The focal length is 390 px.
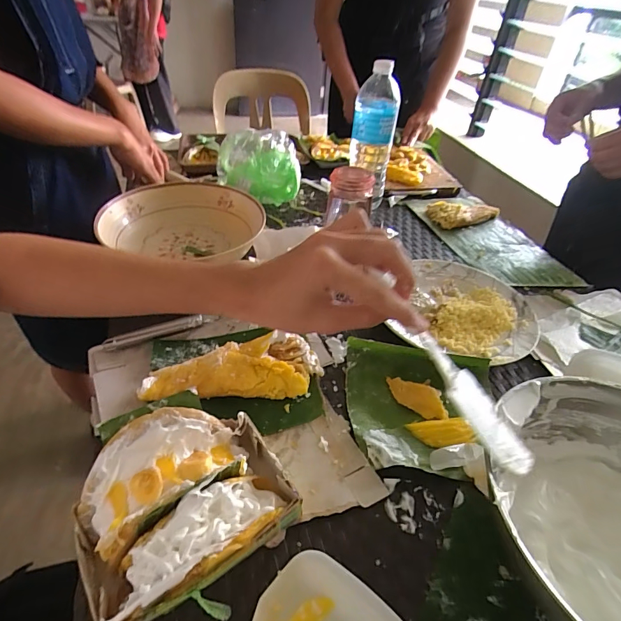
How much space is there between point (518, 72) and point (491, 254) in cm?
138.8

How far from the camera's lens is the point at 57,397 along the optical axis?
4.295 feet

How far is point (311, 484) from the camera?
1.206ft

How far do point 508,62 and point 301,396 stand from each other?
180.5 centimetres

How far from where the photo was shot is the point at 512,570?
1.052ft

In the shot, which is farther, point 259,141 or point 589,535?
point 259,141

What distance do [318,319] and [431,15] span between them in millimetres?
1359

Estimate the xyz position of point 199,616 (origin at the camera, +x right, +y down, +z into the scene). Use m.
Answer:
(-0.082, 0.226, 0.291)

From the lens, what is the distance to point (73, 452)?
1136mm

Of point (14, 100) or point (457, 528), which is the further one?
point (14, 100)

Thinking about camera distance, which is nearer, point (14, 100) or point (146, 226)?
point (14, 100)

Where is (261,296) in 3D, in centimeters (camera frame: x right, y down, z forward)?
(-3.8, -1.1, 30.5)

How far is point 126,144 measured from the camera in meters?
0.678

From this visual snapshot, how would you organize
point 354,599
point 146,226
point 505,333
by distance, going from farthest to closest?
point 146,226, point 505,333, point 354,599

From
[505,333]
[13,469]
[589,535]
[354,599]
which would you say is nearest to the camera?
[354,599]

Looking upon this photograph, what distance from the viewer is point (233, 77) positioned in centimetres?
162.9

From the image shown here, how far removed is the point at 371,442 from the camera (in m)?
0.388

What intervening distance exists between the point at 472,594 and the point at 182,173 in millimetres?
896

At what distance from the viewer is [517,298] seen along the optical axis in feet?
1.941

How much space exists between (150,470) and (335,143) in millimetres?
911

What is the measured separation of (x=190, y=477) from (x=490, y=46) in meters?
2.018

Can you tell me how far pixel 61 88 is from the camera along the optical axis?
0.601m

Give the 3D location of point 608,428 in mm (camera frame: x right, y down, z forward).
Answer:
(284, 113, 375)
